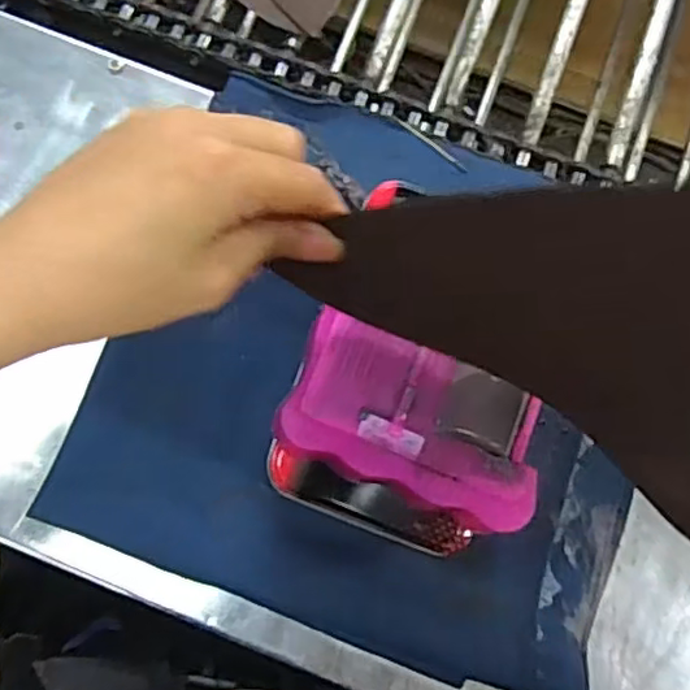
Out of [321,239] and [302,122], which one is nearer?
[321,239]

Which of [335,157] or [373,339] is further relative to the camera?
[335,157]

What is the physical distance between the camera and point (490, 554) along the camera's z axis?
0.429 metres

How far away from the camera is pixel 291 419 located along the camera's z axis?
31.2 centimetres

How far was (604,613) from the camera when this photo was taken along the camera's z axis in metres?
0.440

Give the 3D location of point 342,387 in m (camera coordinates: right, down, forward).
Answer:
(-0.002, 0.017, 0.310)

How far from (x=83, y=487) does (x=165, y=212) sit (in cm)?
24.1

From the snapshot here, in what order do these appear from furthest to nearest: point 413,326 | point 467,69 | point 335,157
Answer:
point 467,69 > point 335,157 > point 413,326

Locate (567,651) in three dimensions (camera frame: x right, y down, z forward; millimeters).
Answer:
(115, 160, 419)

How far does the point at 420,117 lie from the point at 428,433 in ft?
0.888

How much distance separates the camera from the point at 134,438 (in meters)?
0.418

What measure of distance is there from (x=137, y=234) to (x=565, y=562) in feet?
1.055

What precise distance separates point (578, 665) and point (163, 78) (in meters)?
0.420

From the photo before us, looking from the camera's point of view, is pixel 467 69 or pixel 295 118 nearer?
pixel 295 118

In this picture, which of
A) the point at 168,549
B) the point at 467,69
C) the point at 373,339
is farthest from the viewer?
the point at 467,69

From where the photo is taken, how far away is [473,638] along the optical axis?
0.417 m

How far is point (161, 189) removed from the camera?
8.65 inches

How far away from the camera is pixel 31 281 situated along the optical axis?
8.47 inches

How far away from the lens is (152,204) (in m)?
0.219

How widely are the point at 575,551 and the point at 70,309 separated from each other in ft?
1.071

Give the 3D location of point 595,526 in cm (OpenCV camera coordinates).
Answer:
(13.8, 10.0, 44.3)

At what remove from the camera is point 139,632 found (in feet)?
1.549

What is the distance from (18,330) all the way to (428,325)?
0.677 ft
